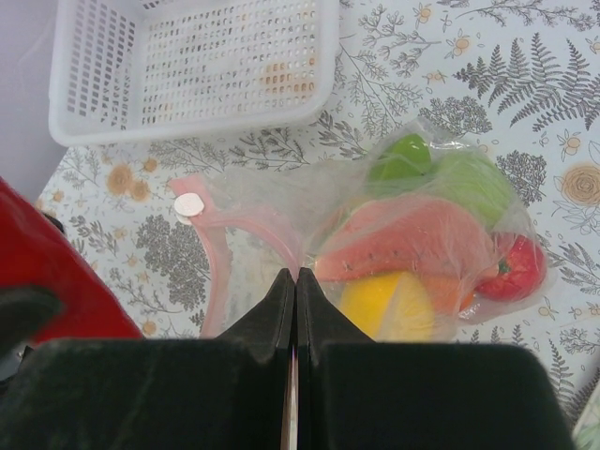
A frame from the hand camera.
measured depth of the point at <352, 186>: 0.409 meters
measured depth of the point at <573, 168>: 0.354 meters
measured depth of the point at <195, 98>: 0.497 meters
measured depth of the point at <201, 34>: 0.508 meters
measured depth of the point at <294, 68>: 0.456 meters
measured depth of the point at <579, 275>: 0.343 meters
